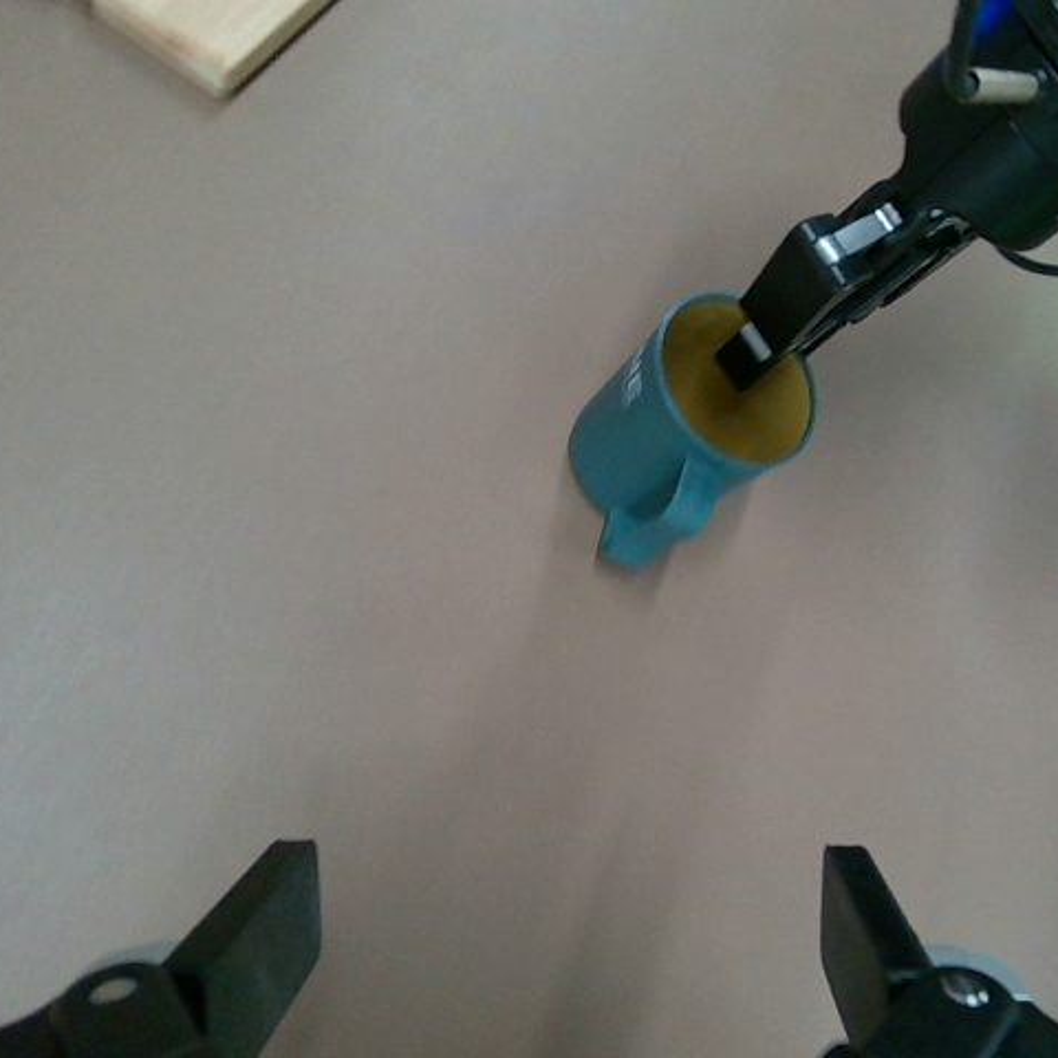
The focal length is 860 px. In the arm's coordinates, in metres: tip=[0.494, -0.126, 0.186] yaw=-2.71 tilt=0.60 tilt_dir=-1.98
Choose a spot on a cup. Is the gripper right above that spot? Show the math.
Cup: pixel (666, 439)
Going straight down, the gripper lands at: (378, 834)
Offset right in the image ≈ 0.090 m
Offset up in the image ≈ 0.151 m
Image right, in the arm's axes = (cos(yaw), sin(yaw)) = (cos(-2.71), sin(-2.71)) = (-0.908, -0.418)
Image up, in the arm's axes = (-sin(yaw), cos(yaw)) = (0.418, -0.908)
Move = offset right * image right + offset up * image up = 0.090 * (-0.908, -0.418) + 0.151 * (0.418, -0.908) = (-0.019, -0.175) m
Goal = tip + move = (0.494, -0.126) + (-0.019, -0.175) = (0.475, -0.301) m
Distance to move = sqrt((-0.019)^2 + (-0.175)^2) = 0.176 m
Lined up (within 0.02 m)? 0.176 >= 0.02, so no
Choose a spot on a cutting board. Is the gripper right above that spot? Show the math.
Cutting board: pixel (214, 42)
Going straight down, the gripper lands at: (378, 834)
Offset right in the image ≈ -0.096 m
Offset up in the image ≈ 0.339 m
Image right, in the arm's axes = (cos(yaw), sin(yaw)) = (cos(-2.71), sin(-2.71)) = (-0.908, -0.418)
Image up, in the arm's axes = (-sin(yaw), cos(yaw)) = (0.418, -0.908)
Move = offset right * image right + offset up * image up = -0.096 * (-0.908, -0.418) + 0.339 * (0.418, -0.908) = (0.229, -0.268) m
Goal = tip + move = (0.494, -0.126) + (0.229, -0.268) = (0.723, -0.394) m
Distance to move = sqrt(0.229^2 + (-0.268)^2) = 0.353 m
Lined up (within 0.02 m)? 0.353 >= 0.02, so no
